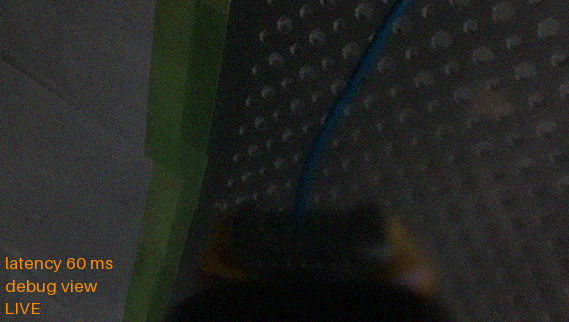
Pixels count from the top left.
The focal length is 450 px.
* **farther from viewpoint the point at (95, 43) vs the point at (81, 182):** the point at (81, 182)
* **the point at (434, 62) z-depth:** 21.7 cm
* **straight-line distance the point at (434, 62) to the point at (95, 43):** 22.6 cm
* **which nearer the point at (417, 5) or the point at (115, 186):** the point at (417, 5)
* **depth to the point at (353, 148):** 25.3 cm
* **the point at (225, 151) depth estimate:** 29.5 cm
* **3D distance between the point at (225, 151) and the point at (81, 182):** 16.1 cm
